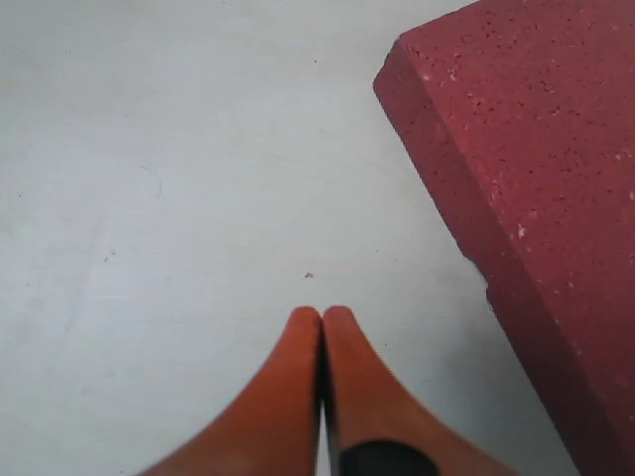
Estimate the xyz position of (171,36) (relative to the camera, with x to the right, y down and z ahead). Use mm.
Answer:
(-74, -91, 250)

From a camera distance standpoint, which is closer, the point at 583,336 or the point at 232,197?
the point at 583,336

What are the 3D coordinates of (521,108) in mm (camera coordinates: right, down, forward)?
(87, -46, 210)

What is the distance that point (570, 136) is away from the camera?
0.211 metres

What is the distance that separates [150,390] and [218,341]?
0.036 m

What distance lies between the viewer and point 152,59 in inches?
9.70

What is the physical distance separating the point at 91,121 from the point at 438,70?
0.163 metres

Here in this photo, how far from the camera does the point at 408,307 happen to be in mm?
241

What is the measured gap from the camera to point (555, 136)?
0.210 metres

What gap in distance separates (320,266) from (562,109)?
0.128 m

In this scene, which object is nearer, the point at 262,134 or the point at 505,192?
the point at 505,192

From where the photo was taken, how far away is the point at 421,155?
0.241m

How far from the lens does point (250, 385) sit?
0.082m

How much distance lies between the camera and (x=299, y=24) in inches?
10.23

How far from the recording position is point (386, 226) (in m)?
0.247

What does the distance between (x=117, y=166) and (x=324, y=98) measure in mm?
108

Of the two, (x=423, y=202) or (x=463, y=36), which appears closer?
(x=463, y=36)

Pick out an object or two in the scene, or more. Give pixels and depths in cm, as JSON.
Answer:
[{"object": "red brick", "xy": [536, 178], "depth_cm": 20.5}]
